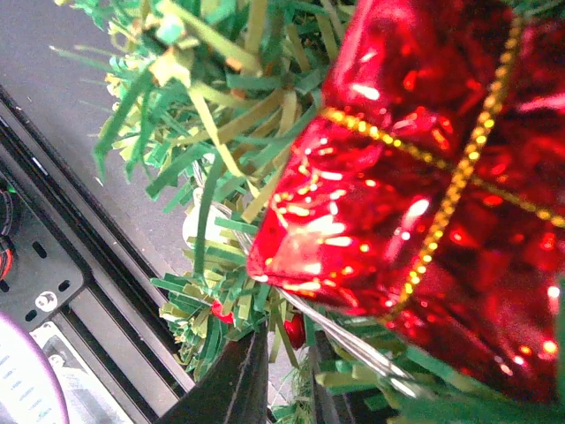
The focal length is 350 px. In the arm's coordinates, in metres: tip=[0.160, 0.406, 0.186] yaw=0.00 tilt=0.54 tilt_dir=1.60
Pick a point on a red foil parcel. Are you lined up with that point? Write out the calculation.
Red foil parcel: at (415, 185)
Spot straight below the gripper: (289, 333)
Error right in the picture: about 0.018 m
Error up in the picture: about 0.033 m
Picture right, in the arm's axes = (cos(yaw), sin(yaw)) = (cos(0.00), sin(0.00)) = (1.000, 0.000)
Picture up, in the arm's axes = (-sin(yaw), cos(yaw)) = (0.000, 1.000)
Move = error right * picture right + error up * picture up = 0.018 * (1.000, 0.000) + 0.033 * (0.000, 1.000) = (0.018, 0.033) m
Goal = tip + move = (0.160, 0.406) + (0.018, 0.033) = (0.178, 0.439) m
Length of the move = sqrt(0.018^2 + 0.033^2) = 0.038 m
Lined up (within 0.02 m)? 0.038 >= 0.02, so no
